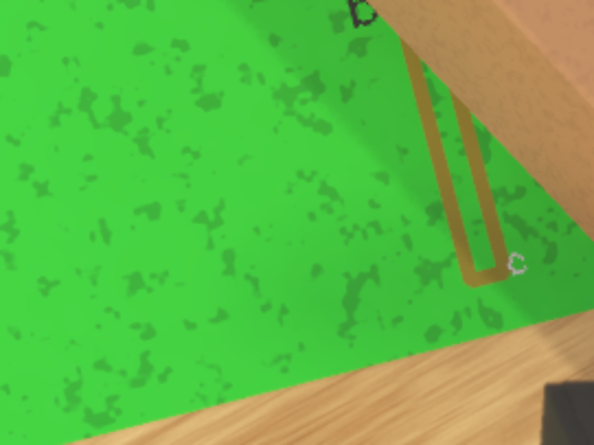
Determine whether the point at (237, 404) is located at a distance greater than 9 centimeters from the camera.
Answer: yes
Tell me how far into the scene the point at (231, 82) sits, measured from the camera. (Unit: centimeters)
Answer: about 18.7 centimeters
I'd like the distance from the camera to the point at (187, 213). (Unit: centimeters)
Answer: about 18.2 centimeters
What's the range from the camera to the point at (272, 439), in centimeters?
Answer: about 17.5 centimeters
